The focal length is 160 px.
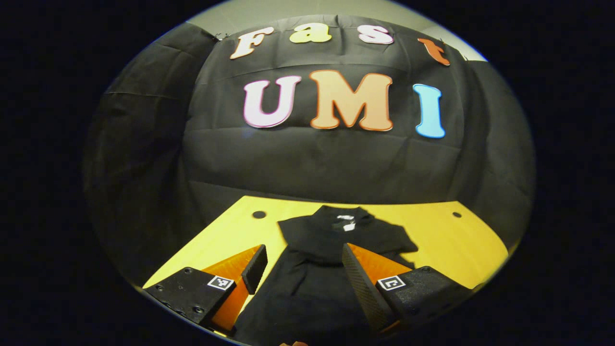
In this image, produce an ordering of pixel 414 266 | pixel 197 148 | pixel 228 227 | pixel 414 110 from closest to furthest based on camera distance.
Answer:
pixel 414 266, pixel 228 227, pixel 414 110, pixel 197 148

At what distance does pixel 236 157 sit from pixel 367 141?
22.86 inches

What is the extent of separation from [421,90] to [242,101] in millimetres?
848

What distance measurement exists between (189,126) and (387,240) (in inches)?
43.75

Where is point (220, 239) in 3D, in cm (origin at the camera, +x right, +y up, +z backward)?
(-22.8, -19.2, -31.8)

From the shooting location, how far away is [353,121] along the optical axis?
0.549 metres

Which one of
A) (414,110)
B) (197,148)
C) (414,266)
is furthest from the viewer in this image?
(197,148)

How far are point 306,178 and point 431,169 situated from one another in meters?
0.583

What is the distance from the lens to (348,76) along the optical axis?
0.491 meters

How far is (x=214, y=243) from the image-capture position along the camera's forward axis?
0.297 m

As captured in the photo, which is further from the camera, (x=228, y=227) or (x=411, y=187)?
(x=411, y=187)

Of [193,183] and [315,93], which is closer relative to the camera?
[315,93]

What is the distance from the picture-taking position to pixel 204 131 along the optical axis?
26.16 inches

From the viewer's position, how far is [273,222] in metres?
0.424

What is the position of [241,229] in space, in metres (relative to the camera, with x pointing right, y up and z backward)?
(-0.184, -0.174, -0.371)

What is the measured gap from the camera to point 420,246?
0.886 feet

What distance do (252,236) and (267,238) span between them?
0.148ft

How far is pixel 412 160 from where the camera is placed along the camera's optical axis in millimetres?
542

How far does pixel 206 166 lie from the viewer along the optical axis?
2.251 ft

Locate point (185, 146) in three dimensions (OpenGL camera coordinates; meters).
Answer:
(-0.736, 0.196, -0.683)

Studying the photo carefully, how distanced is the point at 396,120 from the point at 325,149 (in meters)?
0.338

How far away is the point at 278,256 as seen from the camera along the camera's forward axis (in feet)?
0.930
